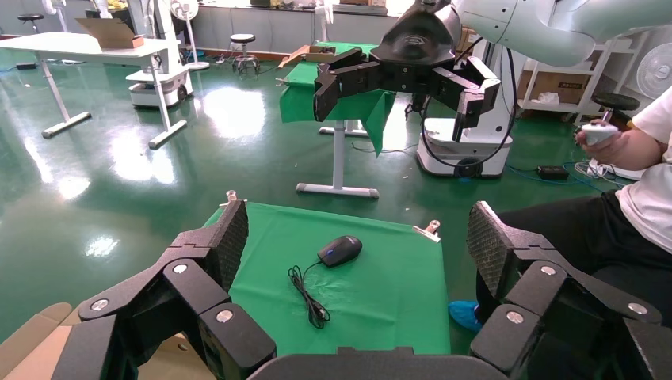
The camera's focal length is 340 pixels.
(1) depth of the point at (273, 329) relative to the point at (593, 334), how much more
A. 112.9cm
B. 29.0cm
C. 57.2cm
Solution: C
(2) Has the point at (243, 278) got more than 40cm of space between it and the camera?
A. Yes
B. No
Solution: A
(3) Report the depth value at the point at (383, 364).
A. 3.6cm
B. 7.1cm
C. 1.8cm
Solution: B
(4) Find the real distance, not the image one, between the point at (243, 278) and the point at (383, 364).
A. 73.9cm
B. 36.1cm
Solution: A
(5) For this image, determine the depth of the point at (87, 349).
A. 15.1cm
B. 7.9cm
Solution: B
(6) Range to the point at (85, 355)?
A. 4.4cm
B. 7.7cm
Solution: B
